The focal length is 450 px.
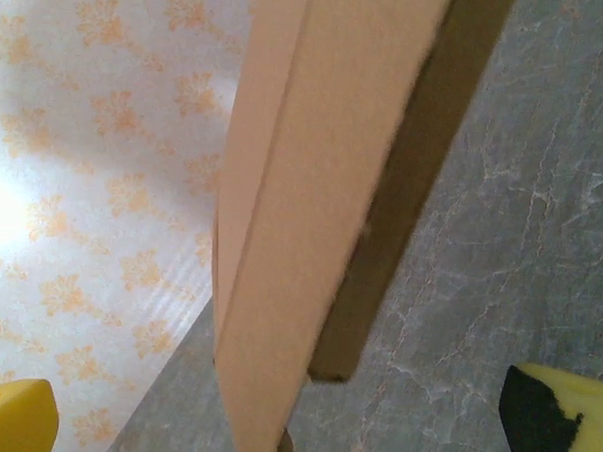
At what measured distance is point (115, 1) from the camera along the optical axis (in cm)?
46.5

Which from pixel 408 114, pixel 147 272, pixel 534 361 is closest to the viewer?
pixel 408 114

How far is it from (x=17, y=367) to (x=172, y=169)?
30.4 centimetres

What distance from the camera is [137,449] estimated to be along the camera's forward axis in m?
0.522

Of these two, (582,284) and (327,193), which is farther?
(582,284)

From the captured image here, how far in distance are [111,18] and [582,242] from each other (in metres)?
0.475

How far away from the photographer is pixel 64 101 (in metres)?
0.471

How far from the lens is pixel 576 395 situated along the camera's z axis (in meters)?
0.079

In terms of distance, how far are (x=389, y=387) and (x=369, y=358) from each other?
0.030m

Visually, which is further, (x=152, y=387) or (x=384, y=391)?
(x=152, y=387)

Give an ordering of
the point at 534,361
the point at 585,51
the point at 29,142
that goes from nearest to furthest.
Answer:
the point at 534,361
the point at 585,51
the point at 29,142

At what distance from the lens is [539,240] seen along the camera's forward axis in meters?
0.268

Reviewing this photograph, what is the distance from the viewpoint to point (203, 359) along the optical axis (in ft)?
1.679

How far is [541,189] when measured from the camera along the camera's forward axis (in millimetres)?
285

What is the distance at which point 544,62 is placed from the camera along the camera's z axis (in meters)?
0.341

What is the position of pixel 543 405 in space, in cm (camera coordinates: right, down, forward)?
(4.3, 3.2, 8.3)

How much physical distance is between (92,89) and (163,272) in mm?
230

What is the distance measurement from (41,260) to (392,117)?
535 millimetres

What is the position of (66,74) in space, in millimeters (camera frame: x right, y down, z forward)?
(-253, -163, 464)

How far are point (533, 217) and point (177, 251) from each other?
0.407 metres

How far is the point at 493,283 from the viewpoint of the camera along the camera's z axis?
0.276 metres

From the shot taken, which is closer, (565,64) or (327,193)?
(327,193)

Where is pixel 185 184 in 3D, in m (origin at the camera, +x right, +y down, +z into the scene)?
(-0.141, -0.050, 0.542)
